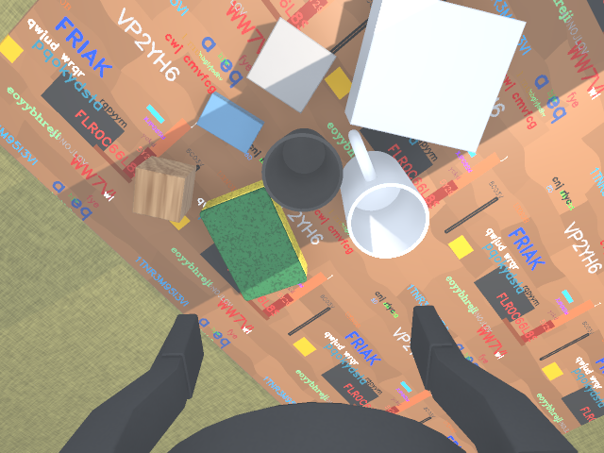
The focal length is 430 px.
- How far apart are the fingertips and the block at column 229, row 122? Tell me briefly.
- I estimate 29.2 centimetres.
- How far apart are the fingertips and the box at column 431, row 71? Tell me briefly.
- I estimate 26.0 centimetres.
- How far apart are the fingertips and the block at column 291, row 65? Tell me briefly.
- I estimate 25.7 centimetres.
